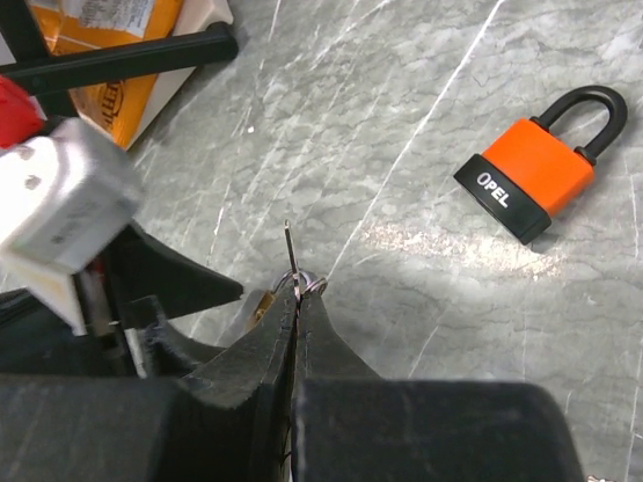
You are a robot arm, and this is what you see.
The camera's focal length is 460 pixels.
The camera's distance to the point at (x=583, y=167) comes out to 189 millimeters.
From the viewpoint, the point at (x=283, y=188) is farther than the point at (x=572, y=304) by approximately 128 millimeters.
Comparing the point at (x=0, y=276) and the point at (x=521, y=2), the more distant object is the point at (x=0, y=276).
